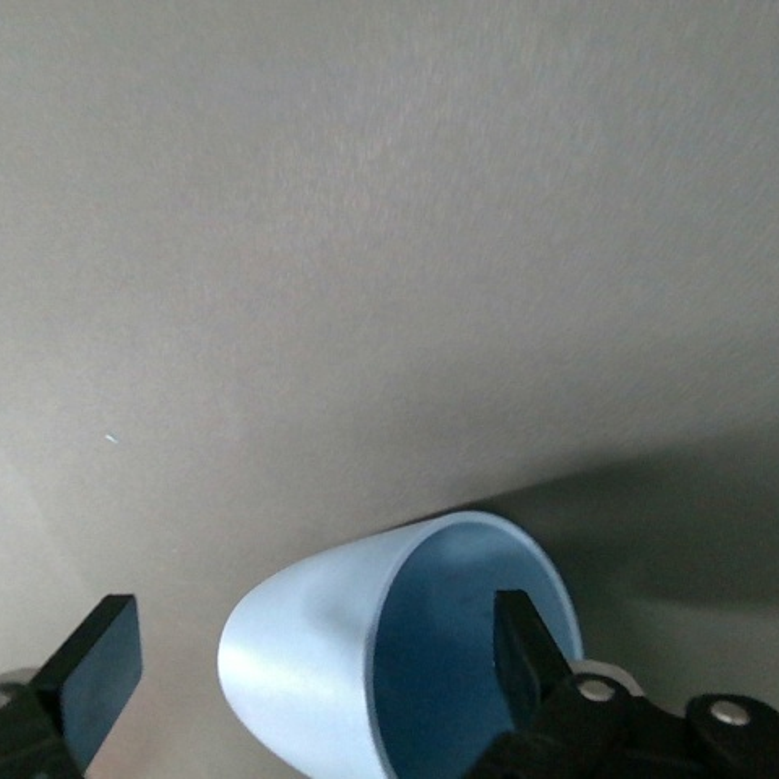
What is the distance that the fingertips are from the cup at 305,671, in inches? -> Around 0.4 in, I'd say.
